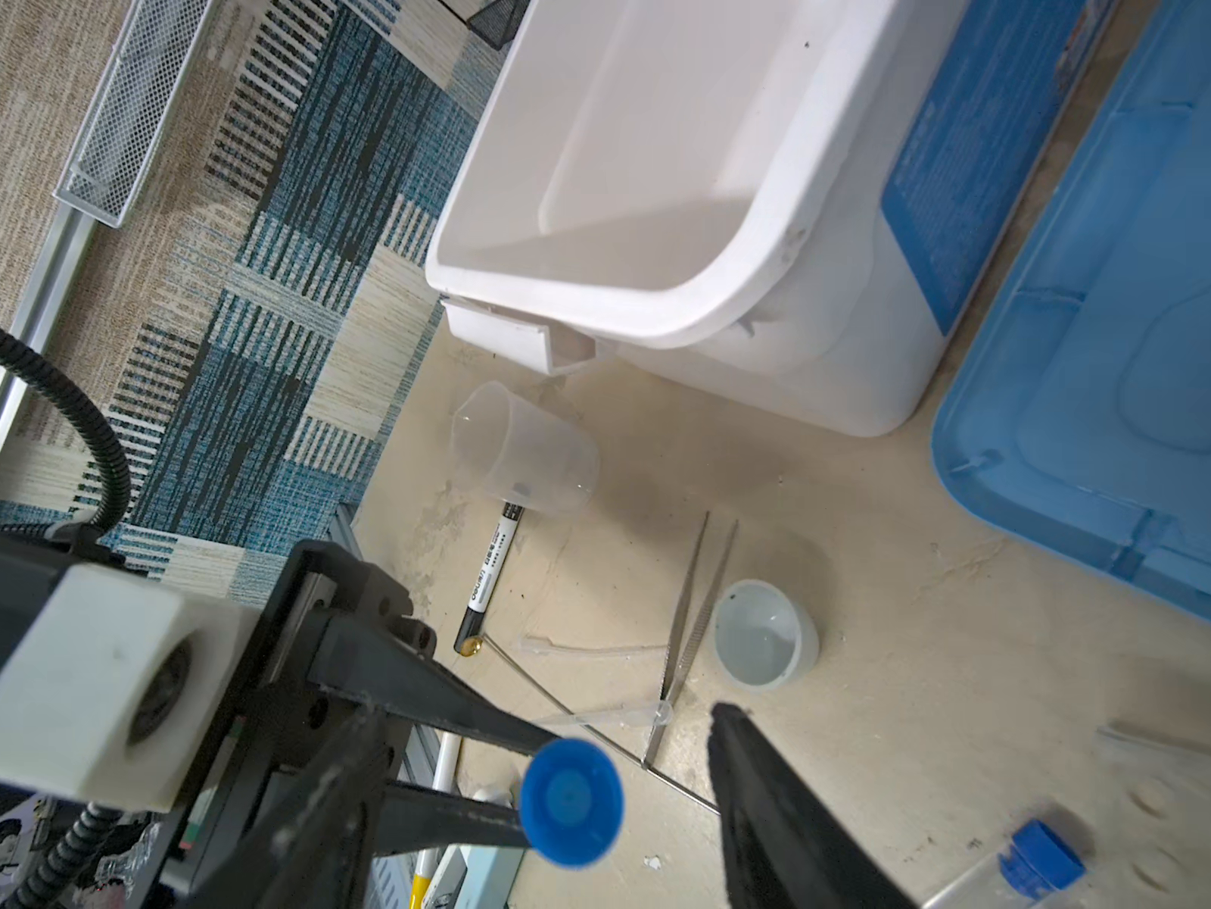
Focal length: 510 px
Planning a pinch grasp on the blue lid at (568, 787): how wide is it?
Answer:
Roughly 18 millimeters
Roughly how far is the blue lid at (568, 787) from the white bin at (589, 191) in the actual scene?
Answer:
Roughly 322 millimeters
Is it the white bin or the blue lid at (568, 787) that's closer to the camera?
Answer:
The blue lid
